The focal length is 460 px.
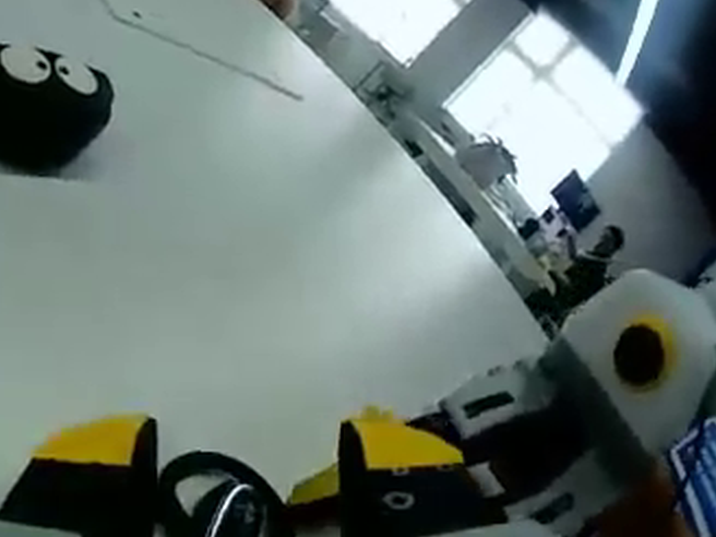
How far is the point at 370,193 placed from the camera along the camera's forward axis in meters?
0.484

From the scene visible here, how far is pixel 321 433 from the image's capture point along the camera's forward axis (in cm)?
18.3

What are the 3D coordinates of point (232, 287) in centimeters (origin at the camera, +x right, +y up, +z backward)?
(-5.5, -0.9, -19.9)

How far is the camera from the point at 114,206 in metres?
0.168

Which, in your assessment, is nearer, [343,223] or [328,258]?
[328,258]

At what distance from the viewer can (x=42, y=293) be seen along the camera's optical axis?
0.117m

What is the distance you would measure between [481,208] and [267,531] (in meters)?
2.225

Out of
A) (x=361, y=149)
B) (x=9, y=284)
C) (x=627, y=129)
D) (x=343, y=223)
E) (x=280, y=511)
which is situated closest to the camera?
(x=9, y=284)

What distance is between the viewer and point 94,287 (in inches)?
5.36

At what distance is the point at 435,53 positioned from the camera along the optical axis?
4.602 meters

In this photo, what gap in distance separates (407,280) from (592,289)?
11.275 ft

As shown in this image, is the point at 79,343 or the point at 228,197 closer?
the point at 79,343

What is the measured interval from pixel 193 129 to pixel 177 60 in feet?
0.359

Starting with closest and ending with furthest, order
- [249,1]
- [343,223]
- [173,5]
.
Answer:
[343,223] < [173,5] < [249,1]

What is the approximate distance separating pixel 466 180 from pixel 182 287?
86.86 inches

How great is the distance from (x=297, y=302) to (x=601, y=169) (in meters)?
4.899

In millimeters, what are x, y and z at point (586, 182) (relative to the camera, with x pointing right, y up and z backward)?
(2424, 781, -4349)

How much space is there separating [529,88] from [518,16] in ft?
2.667

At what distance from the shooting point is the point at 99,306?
13.4cm

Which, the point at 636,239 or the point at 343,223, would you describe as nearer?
the point at 343,223

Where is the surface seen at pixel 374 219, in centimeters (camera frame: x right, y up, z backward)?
(1.6, 4.5, -43.4)

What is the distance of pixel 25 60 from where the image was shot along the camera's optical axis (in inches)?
4.80

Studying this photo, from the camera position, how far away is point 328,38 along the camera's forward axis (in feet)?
13.045
